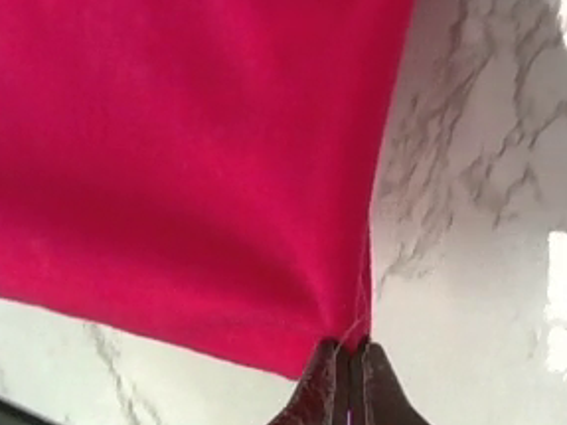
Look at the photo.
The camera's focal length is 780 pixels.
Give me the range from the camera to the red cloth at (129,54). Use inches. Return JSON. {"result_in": 8.5}
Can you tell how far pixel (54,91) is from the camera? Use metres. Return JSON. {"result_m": 0.226}
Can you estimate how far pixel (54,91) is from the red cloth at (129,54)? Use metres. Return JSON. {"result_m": 0.027}
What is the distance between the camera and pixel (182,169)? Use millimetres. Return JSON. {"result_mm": 200}
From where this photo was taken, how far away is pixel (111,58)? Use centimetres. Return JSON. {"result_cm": 21.9}
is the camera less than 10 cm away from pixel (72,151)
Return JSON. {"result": false}
